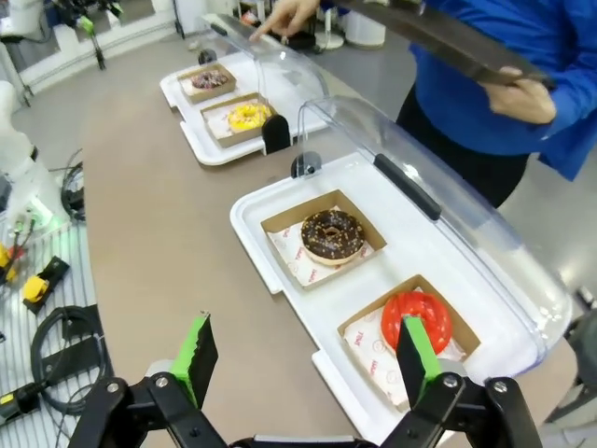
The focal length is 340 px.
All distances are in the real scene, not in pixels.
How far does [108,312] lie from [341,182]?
44.5cm

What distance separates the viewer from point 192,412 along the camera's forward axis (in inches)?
3.10

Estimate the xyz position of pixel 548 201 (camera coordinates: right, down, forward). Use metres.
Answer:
(1.626, -0.194, 1.776)

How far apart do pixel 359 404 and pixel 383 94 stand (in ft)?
8.306

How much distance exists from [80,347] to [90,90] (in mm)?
3313

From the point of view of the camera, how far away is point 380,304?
0.431m

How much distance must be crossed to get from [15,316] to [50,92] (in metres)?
3.725

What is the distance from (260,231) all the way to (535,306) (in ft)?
1.283

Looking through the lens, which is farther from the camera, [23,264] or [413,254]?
[23,264]

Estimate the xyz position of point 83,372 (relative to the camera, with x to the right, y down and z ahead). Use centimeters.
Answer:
(-41.3, 27.2, 51.4)

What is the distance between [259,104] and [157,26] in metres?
3.861

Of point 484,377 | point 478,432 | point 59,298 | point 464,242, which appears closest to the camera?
point 478,432

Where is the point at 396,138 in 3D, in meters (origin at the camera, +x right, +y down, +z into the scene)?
(0.119, -0.112, 0.388)

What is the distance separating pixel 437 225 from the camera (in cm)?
30.3

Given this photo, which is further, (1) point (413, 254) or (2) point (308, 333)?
(1) point (413, 254)

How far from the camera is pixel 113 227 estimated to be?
547 mm

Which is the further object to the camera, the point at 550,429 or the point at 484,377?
the point at 550,429

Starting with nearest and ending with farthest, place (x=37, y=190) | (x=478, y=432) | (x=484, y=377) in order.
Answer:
1. (x=478, y=432)
2. (x=484, y=377)
3. (x=37, y=190)

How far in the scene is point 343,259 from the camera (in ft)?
1.533

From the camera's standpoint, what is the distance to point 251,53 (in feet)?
1.781

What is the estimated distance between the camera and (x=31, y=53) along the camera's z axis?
2699 mm

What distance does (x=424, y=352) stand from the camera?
0.351ft

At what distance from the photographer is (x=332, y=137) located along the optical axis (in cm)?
50.4
